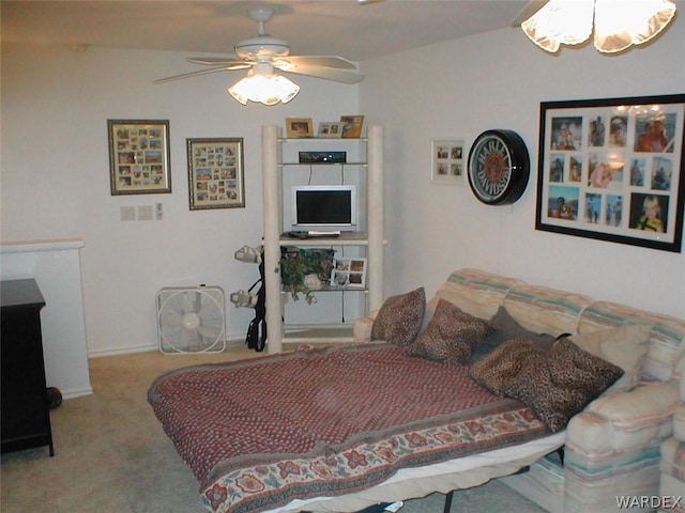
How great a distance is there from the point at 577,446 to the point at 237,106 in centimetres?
386

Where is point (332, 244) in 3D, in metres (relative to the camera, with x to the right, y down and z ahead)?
(-0.08, -0.10, 4.99)

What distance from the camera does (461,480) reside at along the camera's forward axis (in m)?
2.68

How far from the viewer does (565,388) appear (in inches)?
111

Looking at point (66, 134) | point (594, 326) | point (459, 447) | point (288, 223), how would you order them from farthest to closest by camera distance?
point (288, 223) > point (66, 134) > point (594, 326) > point (459, 447)

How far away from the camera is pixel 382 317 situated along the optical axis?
4.01 meters

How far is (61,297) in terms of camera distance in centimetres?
421

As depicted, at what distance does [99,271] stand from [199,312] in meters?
0.86

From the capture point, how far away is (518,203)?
3.96 m

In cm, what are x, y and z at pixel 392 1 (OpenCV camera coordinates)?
(24, -126, 315)

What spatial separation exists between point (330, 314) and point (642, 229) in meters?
3.27

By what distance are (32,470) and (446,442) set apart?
2.23 m

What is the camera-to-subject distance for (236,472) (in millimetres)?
2371

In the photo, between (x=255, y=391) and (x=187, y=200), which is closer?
(x=255, y=391)

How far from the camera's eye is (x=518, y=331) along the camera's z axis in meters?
3.46

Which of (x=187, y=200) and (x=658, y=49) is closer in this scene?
(x=658, y=49)

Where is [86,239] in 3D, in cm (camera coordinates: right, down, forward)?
(-201, -13, 504)

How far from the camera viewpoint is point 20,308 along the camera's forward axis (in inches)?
132

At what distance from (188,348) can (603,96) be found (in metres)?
3.59

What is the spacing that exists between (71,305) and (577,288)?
3.18 meters

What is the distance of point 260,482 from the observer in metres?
2.34

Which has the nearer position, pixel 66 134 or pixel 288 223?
pixel 66 134

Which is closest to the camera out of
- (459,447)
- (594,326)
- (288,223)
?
(459,447)
